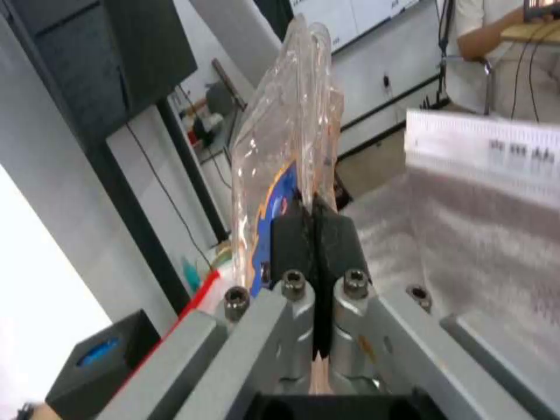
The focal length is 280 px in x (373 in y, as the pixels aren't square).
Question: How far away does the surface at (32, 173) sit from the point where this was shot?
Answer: 628 millimetres

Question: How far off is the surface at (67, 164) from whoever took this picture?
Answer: 719 millimetres

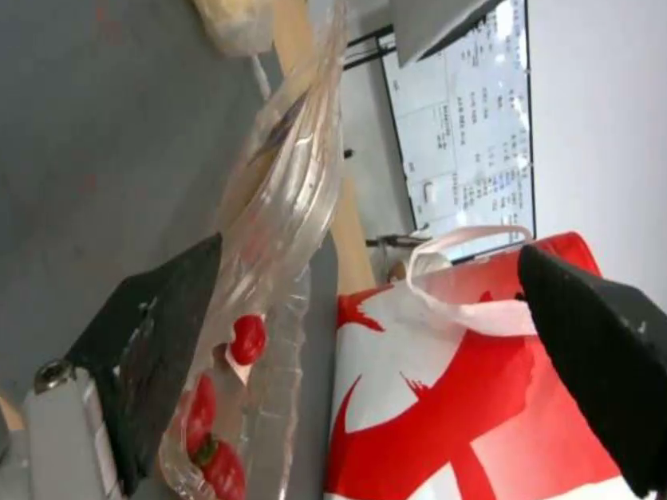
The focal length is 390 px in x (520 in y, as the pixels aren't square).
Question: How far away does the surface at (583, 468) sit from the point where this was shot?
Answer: 296 millimetres

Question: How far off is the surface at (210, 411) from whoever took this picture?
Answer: 181 millimetres

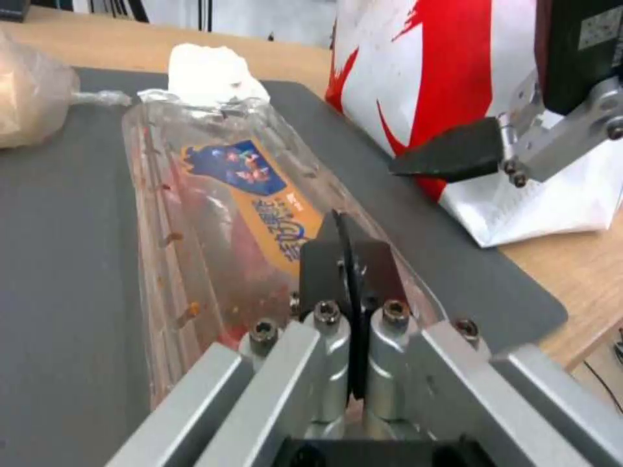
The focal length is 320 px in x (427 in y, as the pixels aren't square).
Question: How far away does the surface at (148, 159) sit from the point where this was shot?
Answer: 216 millimetres

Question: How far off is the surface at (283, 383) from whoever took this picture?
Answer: 74 millimetres

